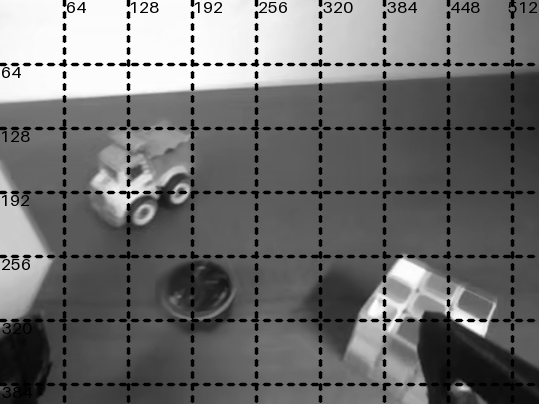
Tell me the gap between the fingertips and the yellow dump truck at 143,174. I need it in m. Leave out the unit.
0.251
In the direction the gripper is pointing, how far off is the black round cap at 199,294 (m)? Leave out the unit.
0.135
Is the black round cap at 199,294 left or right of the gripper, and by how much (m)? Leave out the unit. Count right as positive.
-0.018
